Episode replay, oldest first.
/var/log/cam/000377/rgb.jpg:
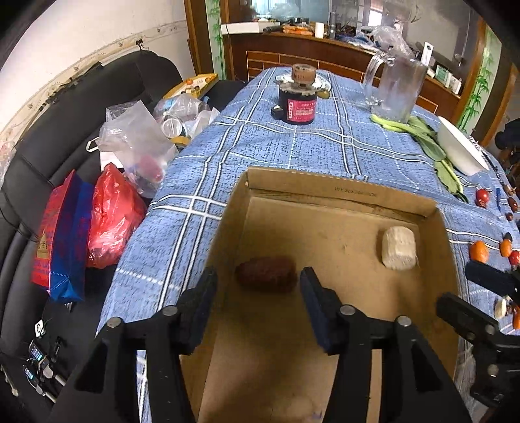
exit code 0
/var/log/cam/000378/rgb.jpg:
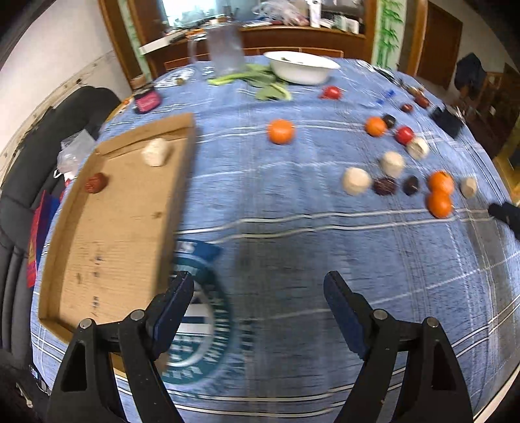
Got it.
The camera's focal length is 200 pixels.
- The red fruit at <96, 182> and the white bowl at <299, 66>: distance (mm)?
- Roughly 386 mm
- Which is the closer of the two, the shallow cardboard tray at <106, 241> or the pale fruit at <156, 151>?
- The shallow cardboard tray
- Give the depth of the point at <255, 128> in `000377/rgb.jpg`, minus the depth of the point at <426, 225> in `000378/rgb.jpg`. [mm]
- 84 mm
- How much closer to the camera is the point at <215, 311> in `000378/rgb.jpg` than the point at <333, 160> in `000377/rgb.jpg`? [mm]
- 79 mm
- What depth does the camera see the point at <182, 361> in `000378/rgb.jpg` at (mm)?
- Roughly 124 mm
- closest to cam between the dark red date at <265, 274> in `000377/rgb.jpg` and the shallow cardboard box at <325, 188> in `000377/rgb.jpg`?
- The dark red date
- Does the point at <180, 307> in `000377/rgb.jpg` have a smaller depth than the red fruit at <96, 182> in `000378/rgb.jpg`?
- Yes
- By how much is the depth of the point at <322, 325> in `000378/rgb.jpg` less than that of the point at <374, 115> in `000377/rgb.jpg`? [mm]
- 149 mm
